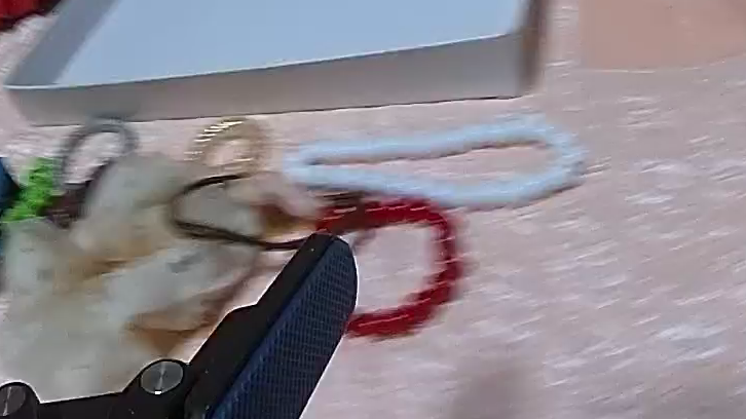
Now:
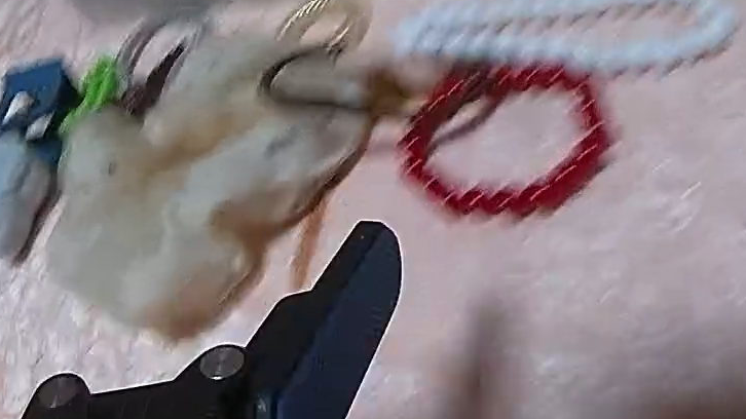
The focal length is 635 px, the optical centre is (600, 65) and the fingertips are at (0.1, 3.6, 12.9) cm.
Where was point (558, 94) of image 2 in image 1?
[422, 228]
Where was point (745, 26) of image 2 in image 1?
[595, 164]
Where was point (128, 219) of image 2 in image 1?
[62, 320]
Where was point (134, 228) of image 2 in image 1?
[66, 329]
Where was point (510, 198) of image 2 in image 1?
[373, 321]
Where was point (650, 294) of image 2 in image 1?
[486, 411]
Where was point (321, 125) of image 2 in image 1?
[220, 247]
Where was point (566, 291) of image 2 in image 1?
[417, 404]
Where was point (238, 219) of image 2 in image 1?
[151, 326]
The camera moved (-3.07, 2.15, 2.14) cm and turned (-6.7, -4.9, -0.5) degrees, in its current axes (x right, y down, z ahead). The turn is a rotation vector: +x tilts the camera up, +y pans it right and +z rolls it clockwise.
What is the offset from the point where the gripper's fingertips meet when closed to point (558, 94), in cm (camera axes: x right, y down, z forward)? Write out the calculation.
Same point in image 1: (422, 228)
Lens distortion: too large to triangulate
Estimated depth ≈ 19.7 cm
Right of the camera = (x - centre x) × depth / focal length = (558 - 600) × 19.7 / 635 = -1.3 cm
Down from the camera = (y - centre y) × depth / focal length = (94 - 65) × 19.7 / 635 = 0.9 cm
Offset = (right, down, depth) - fingertips = (-1.3, 0.9, 19.7) - (0.1, 3.6, 12.9) = (-1.4, -2.7, 6.8) cm
Between the fingers? no
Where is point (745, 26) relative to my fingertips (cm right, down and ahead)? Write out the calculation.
Same point in image 1: (595, 164)
Lens distortion: small
Corrected for the turn = (595, 164) rotated by (6.7, 4.9, 0.5) degrees = (649, 89)
Shift in x = 649 - 745 = -96 px
Pixels from centre = 649 - 600 = 49 px
Depth = (focal length × move right - pixels from centre × move ahead) / shift = (635 × (-3.07) - 49 × 2.14) / (-96) = (-1949.45 - 104.86) / (-96) = -2054.31 / (-96) = 21.4 cm
Right of the camera = (x - centre x) × depth / focal length = (745 - 600) × 21.4 / 635 = 4.9 cm
Down from the camera = (y - centre y) × depth / focal length = (26 - 65) × 21.4 / 635 = -1.3 cm
Offset = (right, down, depth) - fingertips = (4.9, -1.3, 21.4) - (0.1, 3.6, 12.9) = (4.8, -4.9, 8.5) cm
Between the fingers? no
